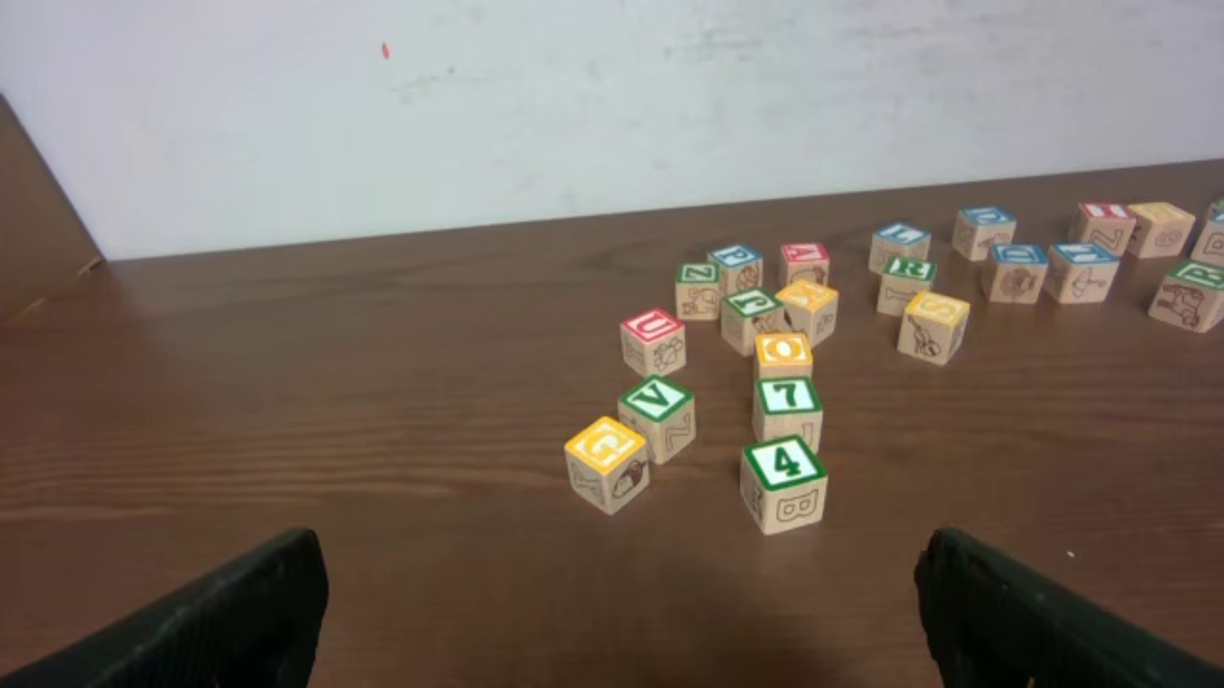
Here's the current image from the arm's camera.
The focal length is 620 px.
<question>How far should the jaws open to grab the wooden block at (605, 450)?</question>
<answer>Just about 42 millimeters.</answer>
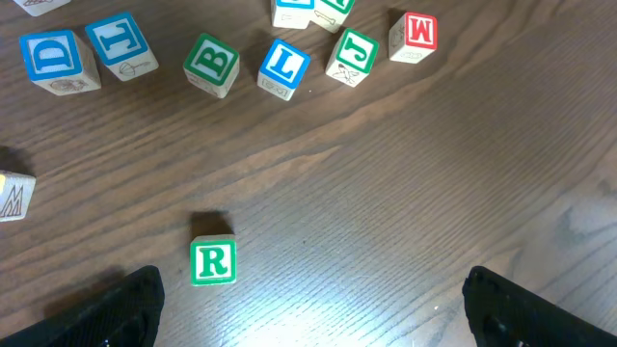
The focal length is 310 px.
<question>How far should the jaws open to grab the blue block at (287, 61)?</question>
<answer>Just about 30 millimeters.</answer>
